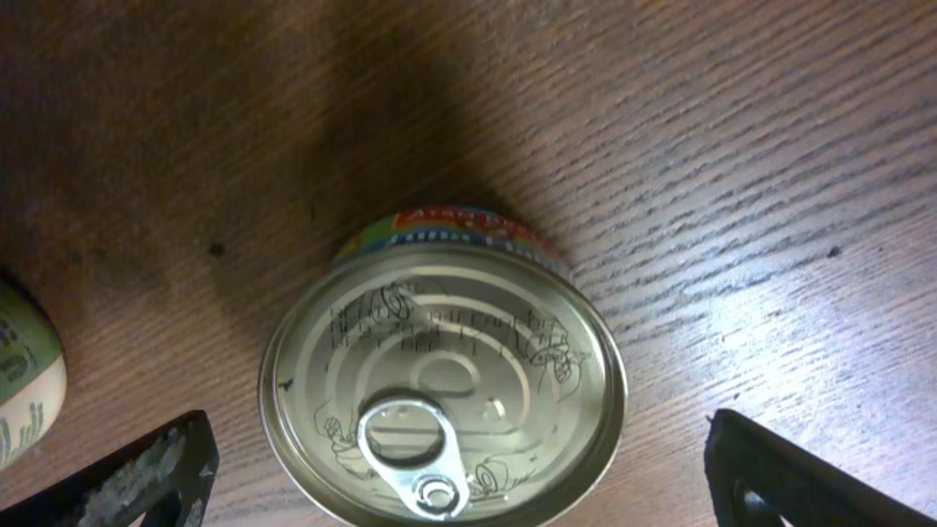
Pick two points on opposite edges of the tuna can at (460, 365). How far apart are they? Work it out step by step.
Real size ≈ 7.4 cm
Opposite edges: (261, 365), (622, 365)
Apparent size = 622 - 261 = 361 px
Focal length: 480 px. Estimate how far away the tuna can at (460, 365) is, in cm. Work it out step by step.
Distance from the camera = focal length · real size / apparent size = 480 · 7.4 / 361 = 9.8 cm
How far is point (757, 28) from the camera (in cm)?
10.1
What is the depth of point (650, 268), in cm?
12.2
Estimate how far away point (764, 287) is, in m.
0.124
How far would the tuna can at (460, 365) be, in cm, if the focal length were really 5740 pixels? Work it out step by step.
Distance from the camera = focal length · real size / apparent size = 5740 · 7.4 / 361 = 117.7 cm
